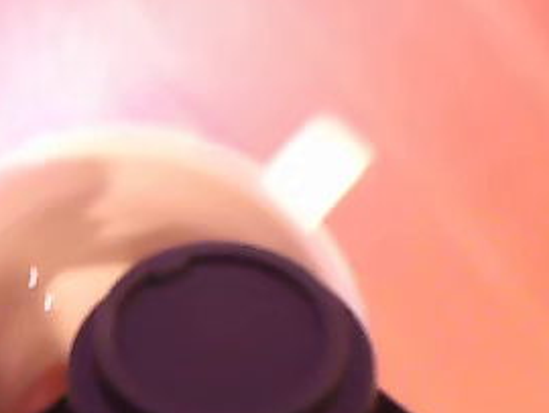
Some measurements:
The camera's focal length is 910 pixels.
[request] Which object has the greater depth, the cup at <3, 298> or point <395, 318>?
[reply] Point <395, 318>.
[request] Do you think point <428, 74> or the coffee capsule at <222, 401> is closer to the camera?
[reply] The coffee capsule at <222, 401>.
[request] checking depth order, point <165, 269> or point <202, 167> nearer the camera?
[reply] Point <165, 269>.
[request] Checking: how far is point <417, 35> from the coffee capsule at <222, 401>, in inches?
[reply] Around 7.3 in.
